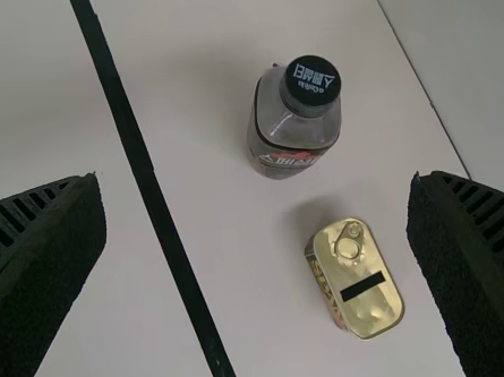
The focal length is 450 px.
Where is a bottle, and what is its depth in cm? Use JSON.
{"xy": [293, 128], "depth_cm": 32.0}
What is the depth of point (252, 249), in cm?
42.0
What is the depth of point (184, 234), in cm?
41.3
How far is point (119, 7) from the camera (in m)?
0.463
